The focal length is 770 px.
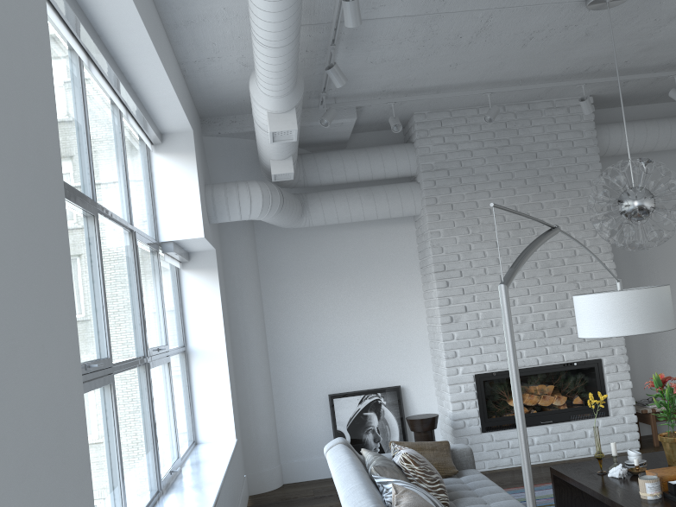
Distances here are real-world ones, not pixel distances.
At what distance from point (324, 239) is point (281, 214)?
113 cm

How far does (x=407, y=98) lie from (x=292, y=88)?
2.14 meters

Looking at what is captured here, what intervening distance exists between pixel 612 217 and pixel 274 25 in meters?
2.32

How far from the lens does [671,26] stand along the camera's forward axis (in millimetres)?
5365

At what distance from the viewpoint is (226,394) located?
6.26 metres

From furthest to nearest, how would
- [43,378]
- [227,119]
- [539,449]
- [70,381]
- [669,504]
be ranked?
[539,449] → [227,119] → [669,504] → [70,381] → [43,378]

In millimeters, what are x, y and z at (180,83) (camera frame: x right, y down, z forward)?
(-1009, -1086, 4906)

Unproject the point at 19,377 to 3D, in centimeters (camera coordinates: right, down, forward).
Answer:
(-56, 22, 135)

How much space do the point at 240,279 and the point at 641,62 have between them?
3852 millimetres

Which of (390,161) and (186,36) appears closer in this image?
(186,36)

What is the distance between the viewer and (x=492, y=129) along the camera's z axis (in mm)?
6934

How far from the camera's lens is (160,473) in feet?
14.4

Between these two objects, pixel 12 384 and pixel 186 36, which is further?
pixel 186 36

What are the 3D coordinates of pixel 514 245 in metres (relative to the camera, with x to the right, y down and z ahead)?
(1.58, -0.07, 6.86)

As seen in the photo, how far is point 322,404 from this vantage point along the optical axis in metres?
7.18

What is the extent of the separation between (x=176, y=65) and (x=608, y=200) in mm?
2744

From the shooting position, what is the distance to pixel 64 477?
154 centimetres

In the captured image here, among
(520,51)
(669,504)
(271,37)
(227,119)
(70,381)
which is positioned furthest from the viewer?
(227,119)

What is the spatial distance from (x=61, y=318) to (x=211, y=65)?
366 centimetres

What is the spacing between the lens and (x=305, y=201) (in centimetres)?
685

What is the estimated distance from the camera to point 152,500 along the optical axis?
4.16 metres

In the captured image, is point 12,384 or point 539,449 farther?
point 539,449

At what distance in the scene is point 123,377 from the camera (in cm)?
2152
